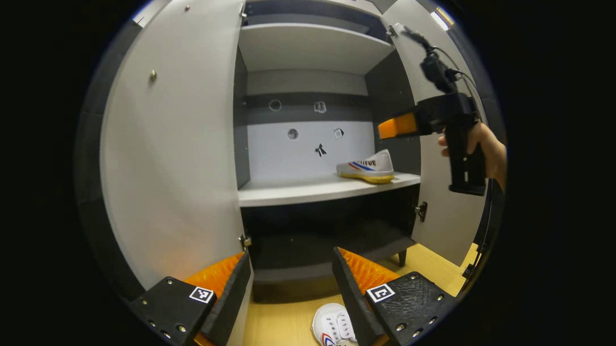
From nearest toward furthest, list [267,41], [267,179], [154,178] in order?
1. [154,178]
2. [267,41]
3. [267,179]

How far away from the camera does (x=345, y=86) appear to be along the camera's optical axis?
1.866 ft

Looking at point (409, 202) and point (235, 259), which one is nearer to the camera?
point (235, 259)

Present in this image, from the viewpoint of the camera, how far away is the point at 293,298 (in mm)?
363

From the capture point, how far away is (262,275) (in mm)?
318

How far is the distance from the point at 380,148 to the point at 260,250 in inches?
20.17

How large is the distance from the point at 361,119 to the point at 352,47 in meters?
0.282

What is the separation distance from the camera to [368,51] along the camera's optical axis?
0.439 meters

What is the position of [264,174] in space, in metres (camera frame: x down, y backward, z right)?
(0.005, -0.571, -0.140)

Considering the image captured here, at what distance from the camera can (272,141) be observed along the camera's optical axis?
0.562 metres

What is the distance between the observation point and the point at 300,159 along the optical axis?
0.581m

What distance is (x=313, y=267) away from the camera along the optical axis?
0.358 metres

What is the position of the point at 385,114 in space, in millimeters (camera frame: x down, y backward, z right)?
(-210, -520, 256)

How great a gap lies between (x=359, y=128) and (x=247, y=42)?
1.534ft

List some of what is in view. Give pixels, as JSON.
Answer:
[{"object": "wooden floor", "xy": [279, 329]}]

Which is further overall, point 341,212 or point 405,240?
point 341,212

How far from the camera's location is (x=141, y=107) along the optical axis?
0.301ft

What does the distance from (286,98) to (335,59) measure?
0.234 m
